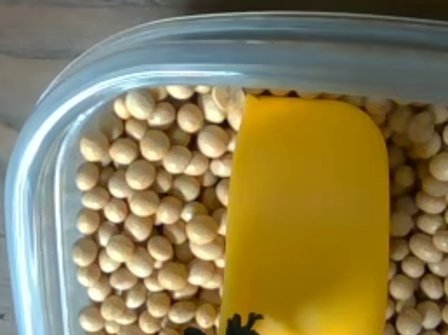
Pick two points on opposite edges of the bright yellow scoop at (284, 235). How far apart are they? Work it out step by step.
Physical span: about 3.4 cm
Opposite edges: (228, 232), (387, 242)
Apparent span = sqrt((387 - 228)^2 + (242 - 232)^2) = 159 px
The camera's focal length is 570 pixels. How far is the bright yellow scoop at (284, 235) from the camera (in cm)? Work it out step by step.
Depth = focal length * physical span / apparent span = 570 * 3.4 / 159 = 12.2 cm
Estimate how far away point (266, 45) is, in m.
0.098
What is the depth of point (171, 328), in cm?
14.5
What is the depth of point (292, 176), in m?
0.116
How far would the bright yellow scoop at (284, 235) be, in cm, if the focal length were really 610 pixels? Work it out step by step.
Depth = focal length * physical span / apparent span = 610 * 3.4 / 159 = 13.0 cm
